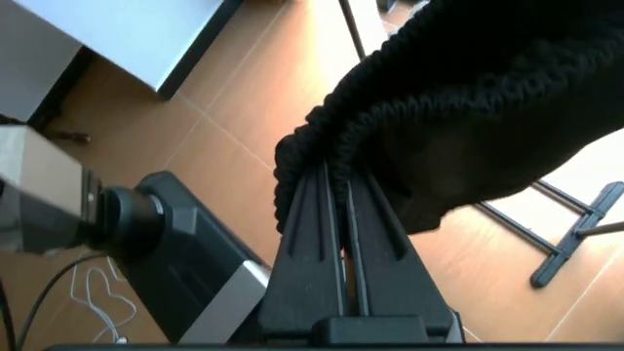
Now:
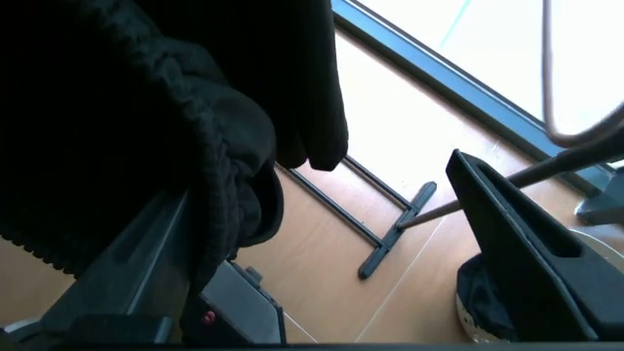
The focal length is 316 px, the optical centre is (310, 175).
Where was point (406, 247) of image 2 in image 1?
[589, 255]
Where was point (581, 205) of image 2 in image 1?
out of view
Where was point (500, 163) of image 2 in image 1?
out of view
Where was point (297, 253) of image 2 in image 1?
[459, 259]
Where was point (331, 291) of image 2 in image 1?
[500, 298]
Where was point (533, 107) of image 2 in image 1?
out of view
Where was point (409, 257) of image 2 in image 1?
[595, 266]
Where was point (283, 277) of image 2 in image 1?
[447, 283]
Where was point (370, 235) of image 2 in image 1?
[541, 242]
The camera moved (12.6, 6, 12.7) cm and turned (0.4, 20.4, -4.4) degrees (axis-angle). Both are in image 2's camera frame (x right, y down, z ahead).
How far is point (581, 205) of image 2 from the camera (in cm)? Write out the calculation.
In image 1: out of view, so can't triangulate
Depth by eye ~ 110.4 cm
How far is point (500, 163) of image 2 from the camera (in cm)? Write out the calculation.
In image 1: out of view, so can't triangulate
Depth by eye ~ 114.6 cm
